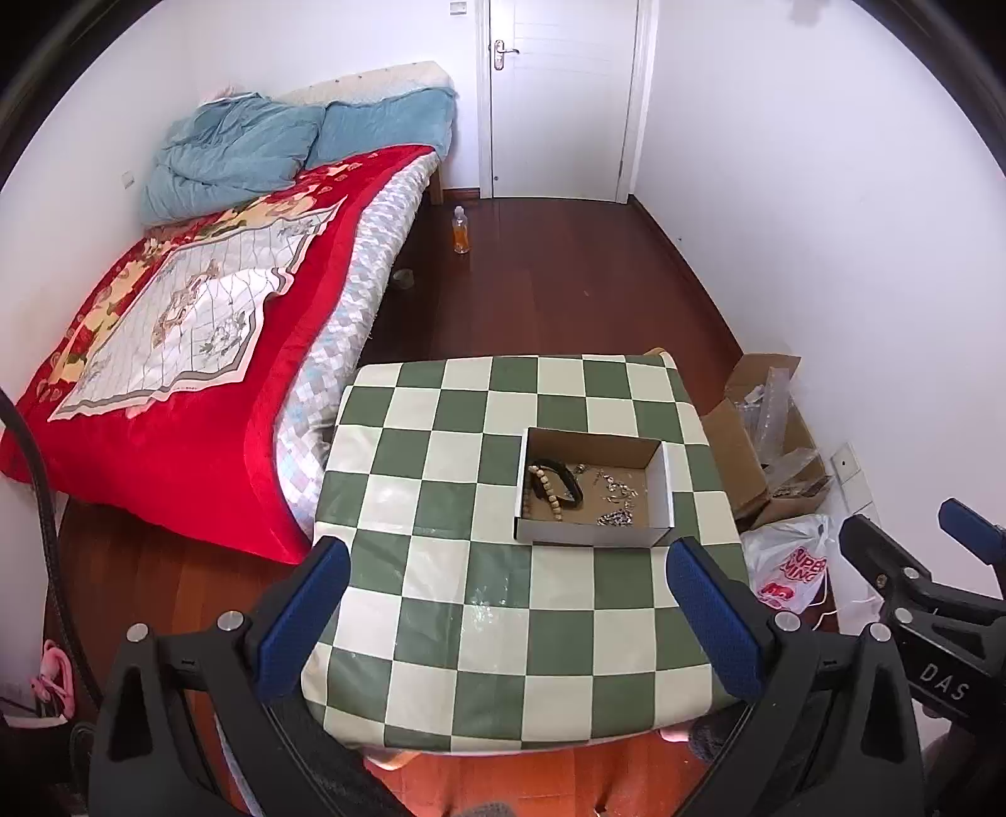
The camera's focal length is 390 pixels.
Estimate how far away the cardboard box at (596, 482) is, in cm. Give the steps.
Actual span ≈ 14.0 cm
Opposite edges: (591, 546), (601, 435)
Span in pixels = √((601 − 591)² + (546 − 435)²) = 111 px
Distance = focal length × actual span ÷ span in pixels = 390 × 14.0 ÷ 111 = 49.2 cm
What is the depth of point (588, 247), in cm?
175.8
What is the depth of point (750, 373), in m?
0.903
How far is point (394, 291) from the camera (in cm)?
152.0
